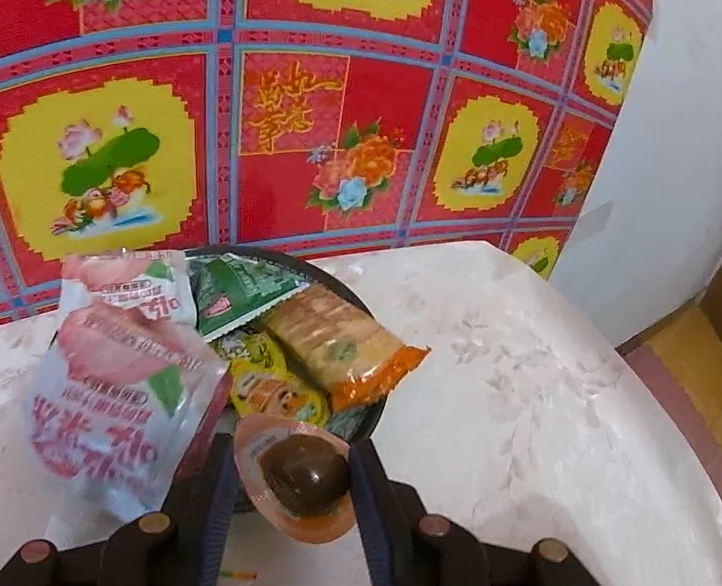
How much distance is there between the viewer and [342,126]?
244mm

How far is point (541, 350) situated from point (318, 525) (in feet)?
0.674

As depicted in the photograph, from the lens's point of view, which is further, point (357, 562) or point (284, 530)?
point (357, 562)

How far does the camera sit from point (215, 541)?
7.2cm

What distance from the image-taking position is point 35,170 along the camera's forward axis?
0.157 m

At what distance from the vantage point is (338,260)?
0.958 feet

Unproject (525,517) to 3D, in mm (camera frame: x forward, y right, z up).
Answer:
(163, 86, -104)

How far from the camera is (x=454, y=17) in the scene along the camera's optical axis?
0.222 meters

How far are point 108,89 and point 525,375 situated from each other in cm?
28.7

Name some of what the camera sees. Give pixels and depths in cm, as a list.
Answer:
- egg pack [302, 476]: 10.4 cm
- plate [375, 414]: 17.3 cm

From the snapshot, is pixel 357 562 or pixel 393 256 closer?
pixel 357 562

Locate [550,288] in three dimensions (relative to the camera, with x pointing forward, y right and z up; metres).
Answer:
(0.306, 0.157, 0.008)

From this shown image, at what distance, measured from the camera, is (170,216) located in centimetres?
22.3

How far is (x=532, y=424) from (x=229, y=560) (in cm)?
17.3

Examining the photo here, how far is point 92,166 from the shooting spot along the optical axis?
0.581 feet

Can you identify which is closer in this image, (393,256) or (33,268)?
(33,268)

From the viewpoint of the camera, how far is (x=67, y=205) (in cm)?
18.1

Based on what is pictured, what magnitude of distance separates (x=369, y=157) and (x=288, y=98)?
0.075 meters
